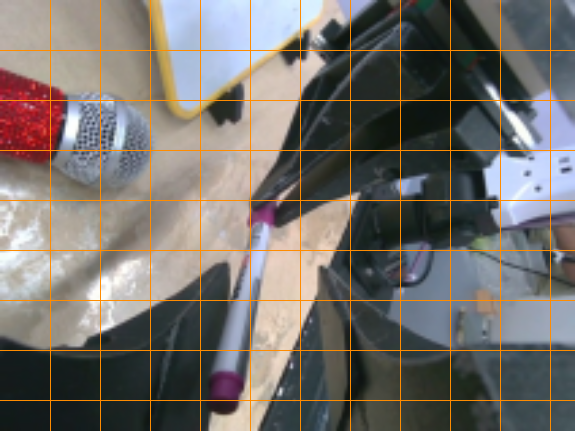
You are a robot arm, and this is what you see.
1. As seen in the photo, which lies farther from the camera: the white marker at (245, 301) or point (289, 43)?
point (289, 43)
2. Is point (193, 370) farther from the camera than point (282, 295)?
Nope.
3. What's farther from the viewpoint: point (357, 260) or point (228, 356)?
point (357, 260)
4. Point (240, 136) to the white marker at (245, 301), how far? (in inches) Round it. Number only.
8
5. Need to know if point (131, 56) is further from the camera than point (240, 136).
Nope.
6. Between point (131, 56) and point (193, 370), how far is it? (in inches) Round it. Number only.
9
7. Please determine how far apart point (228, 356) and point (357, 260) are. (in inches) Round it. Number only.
12
